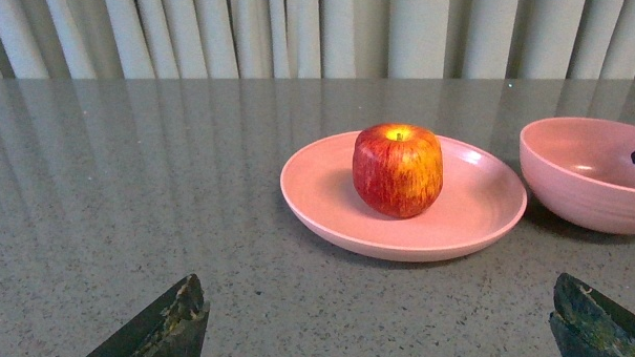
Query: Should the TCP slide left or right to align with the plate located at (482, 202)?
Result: right
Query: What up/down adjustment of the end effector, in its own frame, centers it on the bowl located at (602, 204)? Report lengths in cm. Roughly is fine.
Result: down by 8 cm
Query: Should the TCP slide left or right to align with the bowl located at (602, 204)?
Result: right
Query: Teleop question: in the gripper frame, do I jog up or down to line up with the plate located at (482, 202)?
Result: down
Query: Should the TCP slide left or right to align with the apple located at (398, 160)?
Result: right
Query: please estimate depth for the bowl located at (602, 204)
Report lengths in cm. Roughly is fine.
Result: 29 cm
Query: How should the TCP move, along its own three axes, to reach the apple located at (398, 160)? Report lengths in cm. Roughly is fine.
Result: right by 4 cm, down by 6 cm, forward by 19 cm
